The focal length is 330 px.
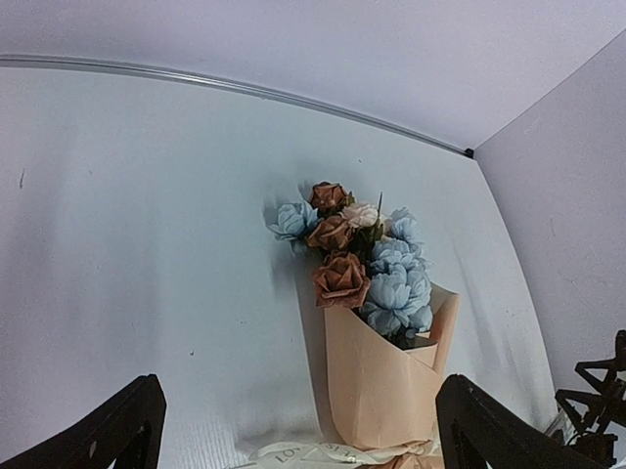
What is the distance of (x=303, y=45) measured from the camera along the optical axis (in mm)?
469

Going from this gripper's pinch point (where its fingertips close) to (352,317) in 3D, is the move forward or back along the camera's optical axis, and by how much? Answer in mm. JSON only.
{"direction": "forward", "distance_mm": 218}

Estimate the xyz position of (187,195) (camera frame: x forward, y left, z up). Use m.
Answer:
(0.363, 0.134, 0.037)

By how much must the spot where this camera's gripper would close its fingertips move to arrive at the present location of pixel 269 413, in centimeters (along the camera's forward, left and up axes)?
(20.4, 3.6, -13.4)

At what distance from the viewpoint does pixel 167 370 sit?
0.889 ft

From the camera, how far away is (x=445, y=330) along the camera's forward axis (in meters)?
0.38

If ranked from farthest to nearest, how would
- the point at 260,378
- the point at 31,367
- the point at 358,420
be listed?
the point at 260,378
the point at 358,420
the point at 31,367

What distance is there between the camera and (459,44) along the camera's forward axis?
502 millimetres

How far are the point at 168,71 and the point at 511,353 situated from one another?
2.582ft

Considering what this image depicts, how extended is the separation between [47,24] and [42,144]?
0.633ft

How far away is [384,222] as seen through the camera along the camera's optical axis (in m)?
0.42

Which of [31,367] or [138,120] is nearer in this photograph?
[31,367]

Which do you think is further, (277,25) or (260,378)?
(277,25)

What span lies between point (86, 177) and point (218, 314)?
0.685 feet

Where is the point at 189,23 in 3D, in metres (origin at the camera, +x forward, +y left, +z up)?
(0.388, 0.162, 0.287)

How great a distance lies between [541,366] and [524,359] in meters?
0.09

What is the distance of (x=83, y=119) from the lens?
0.33 meters

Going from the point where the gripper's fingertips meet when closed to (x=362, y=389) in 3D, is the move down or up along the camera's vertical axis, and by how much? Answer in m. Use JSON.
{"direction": "down", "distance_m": 0.102}

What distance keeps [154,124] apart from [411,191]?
17.36 inches

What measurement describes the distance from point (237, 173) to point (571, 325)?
0.80 metres

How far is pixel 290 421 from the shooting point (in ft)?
0.99

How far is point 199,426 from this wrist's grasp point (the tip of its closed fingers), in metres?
0.23

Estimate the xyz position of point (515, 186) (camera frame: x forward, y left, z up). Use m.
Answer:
(0.762, -0.562, 0.112)

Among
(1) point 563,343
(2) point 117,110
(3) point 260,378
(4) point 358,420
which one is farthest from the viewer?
(1) point 563,343

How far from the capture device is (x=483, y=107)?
0.69m

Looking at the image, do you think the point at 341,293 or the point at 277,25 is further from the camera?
the point at 277,25

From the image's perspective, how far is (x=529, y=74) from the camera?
0.59 meters
